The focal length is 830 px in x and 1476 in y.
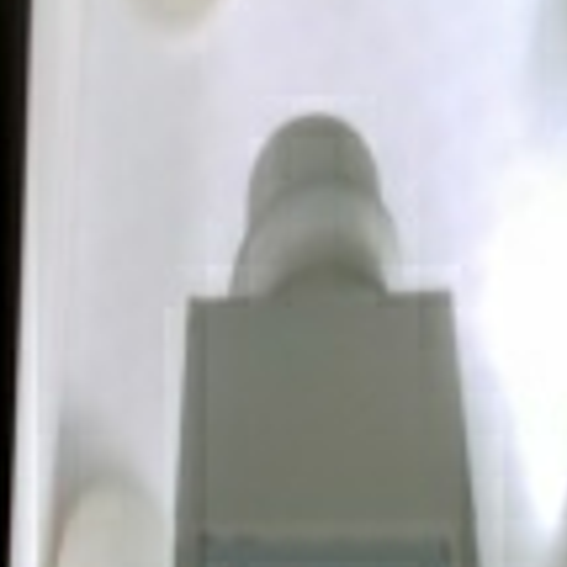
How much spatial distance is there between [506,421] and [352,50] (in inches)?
2.88

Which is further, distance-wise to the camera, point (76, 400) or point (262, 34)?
point (76, 400)

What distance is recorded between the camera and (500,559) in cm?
23.9

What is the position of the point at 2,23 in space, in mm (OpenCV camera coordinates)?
(-67, -35, 200)

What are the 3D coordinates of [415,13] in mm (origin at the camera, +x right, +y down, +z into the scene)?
(31, -35, 198)

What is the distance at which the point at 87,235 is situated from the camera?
0.212 metres

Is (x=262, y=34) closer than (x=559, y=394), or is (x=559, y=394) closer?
(x=262, y=34)

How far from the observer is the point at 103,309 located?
0.711 feet

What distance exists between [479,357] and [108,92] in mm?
103

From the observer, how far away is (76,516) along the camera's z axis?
0.225 m

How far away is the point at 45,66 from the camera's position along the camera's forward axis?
0.569ft

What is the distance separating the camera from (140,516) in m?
0.225

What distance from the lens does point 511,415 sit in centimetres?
22.7

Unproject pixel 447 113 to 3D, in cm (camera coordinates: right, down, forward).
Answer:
(3.9, -2.3, 20.4)

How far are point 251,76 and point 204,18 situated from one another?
29 millimetres

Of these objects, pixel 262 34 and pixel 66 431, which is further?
pixel 66 431

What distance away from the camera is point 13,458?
9.12 inches

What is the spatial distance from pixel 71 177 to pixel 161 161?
0.074 feet

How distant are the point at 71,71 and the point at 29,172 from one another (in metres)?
0.025

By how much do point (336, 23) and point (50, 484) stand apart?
97mm

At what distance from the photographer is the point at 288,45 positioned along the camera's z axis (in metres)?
0.199
